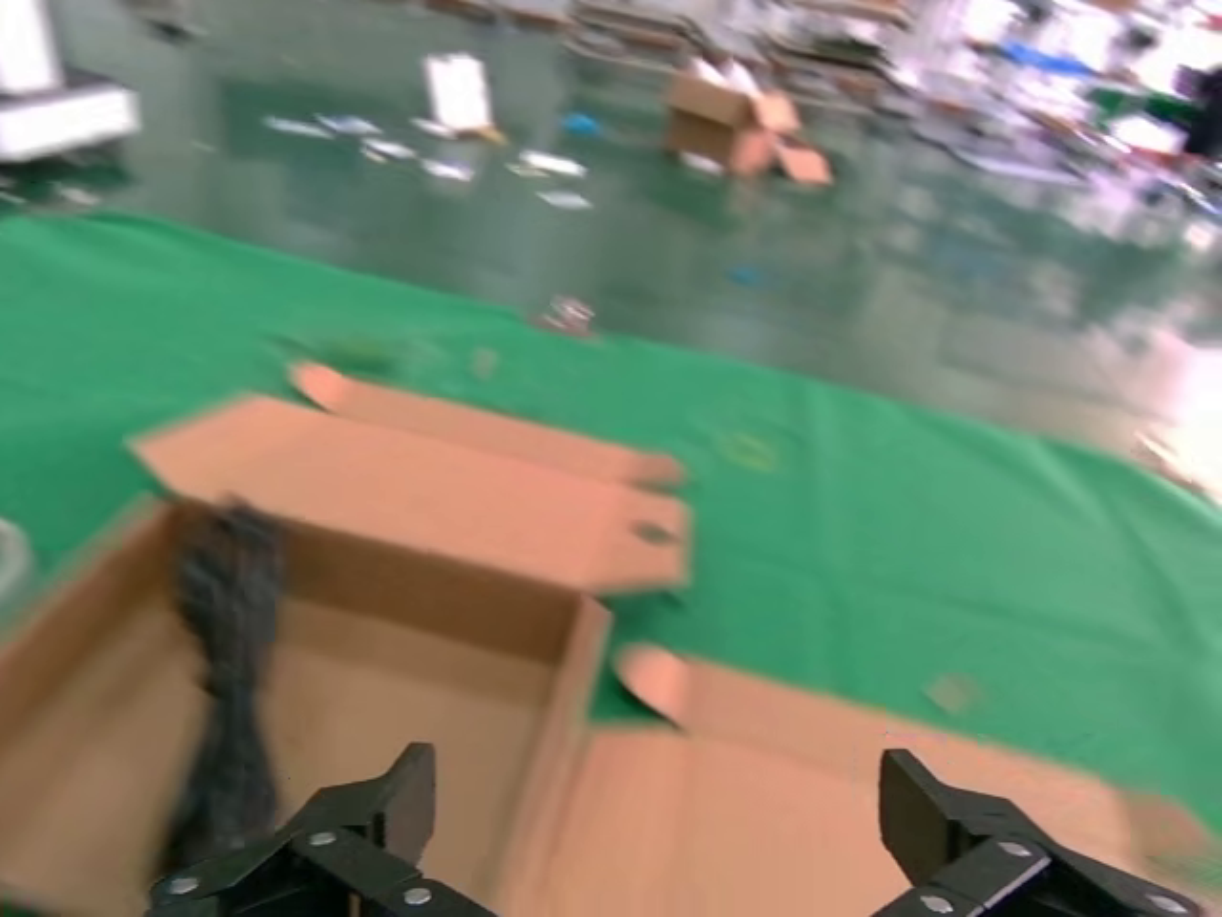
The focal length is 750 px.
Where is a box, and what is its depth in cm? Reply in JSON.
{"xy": [722, 125], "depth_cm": 398.2}
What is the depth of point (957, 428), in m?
0.71
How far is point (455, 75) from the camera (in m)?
3.80
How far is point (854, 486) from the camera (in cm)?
60.4
